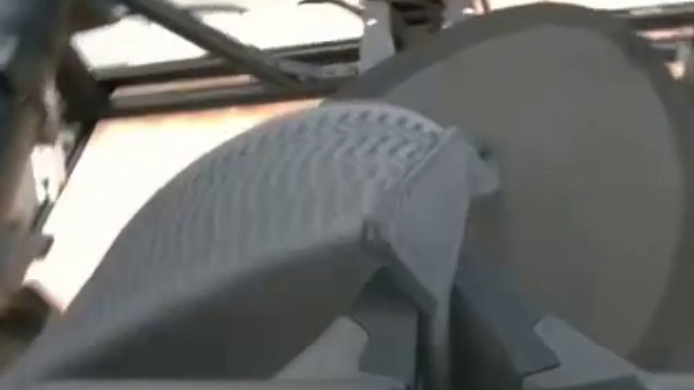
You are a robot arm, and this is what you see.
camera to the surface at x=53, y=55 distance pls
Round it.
0.19 m

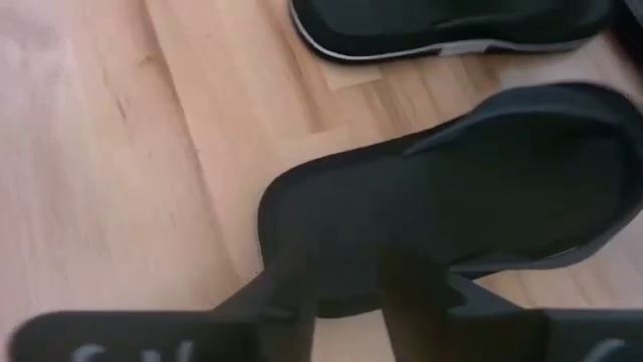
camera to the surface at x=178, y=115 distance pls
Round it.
0.19 m

